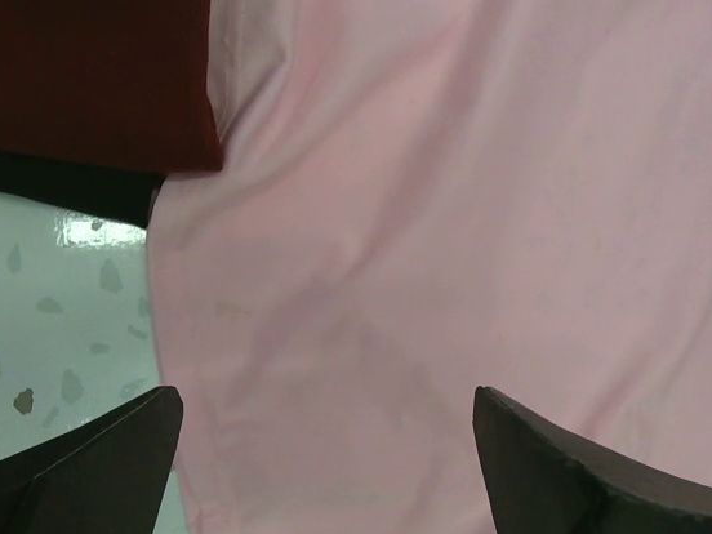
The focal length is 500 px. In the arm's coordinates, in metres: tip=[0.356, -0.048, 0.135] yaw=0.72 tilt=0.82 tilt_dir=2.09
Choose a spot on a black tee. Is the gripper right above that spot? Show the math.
Black tee: pixel (62, 178)
Where the gripper would land: (286, 350)
Offset right in the image ≈ -0.100 m
Offset up in the image ≈ 0.080 m
Image right, in the arm's axes = (cos(yaw), sin(yaw)) = (cos(0.72), sin(0.72)) = (0.752, 0.659)
Image up, in the arm's axes = (-sin(yaw), cos(yaw)) = (-0.659, 0.752)
Move = offset right * image right + offset up * image up = -0.100 * (0.752, 0.659) + 0.080 * (-0.659, 0.752) = (-0.128, -0.006) m
Goal = tip + move = (0.356, -0.048) + (-0.128, -0.006) = (0.228, -0.054) m
Length of the move = sqrt((-0.128)^2 + (-0.006)^2) = 0.128 m
Lined up (within 0.02 m)? 0.128 >= 0.02, so no
